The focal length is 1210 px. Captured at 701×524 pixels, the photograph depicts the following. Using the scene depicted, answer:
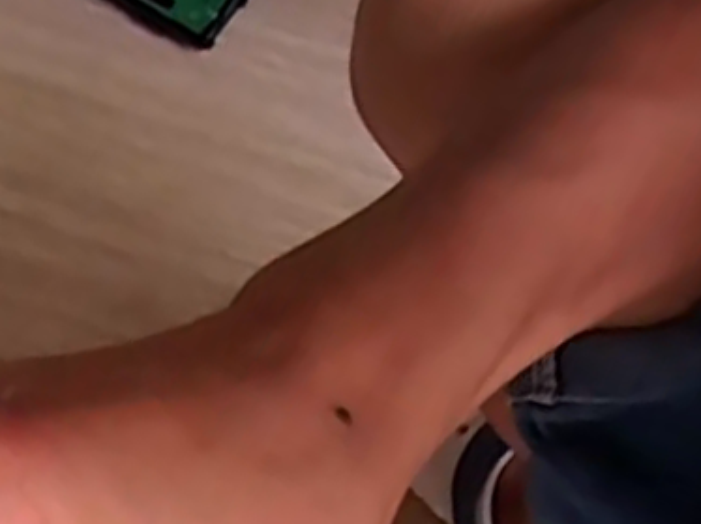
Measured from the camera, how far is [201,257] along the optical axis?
791mm

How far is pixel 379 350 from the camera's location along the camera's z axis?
21.5cm

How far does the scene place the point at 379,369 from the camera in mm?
214

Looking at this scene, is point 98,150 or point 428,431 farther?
point 98,150

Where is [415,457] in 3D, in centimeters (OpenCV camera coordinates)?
(1.1, 3.4, 21.1)

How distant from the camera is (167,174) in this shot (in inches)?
32.78

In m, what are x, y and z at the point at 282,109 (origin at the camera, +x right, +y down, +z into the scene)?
(-0.049, -0.109, 0.859)

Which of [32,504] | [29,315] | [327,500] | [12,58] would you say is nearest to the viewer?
[32,504]

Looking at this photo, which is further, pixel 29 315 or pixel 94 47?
pixel 94 47

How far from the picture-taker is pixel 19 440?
160mm

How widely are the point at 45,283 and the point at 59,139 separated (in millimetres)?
115

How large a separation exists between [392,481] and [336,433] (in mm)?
14

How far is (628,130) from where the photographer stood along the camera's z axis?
0.266 metres

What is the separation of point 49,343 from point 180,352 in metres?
0.587

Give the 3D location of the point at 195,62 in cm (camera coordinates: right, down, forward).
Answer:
(-11.0, -14.3, 85.6)

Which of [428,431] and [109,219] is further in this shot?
[109,219]

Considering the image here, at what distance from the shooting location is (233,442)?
0.616 ft

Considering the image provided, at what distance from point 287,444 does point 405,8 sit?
21.2cm

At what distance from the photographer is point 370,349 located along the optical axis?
21.4 centimetres

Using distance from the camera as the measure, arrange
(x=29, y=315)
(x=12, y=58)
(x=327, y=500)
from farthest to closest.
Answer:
1. (x=12, y=58)
2. (x=29, y=315)
3. (x=327, y=500)

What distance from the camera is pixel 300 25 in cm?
88.2

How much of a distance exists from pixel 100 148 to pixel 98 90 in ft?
0.148
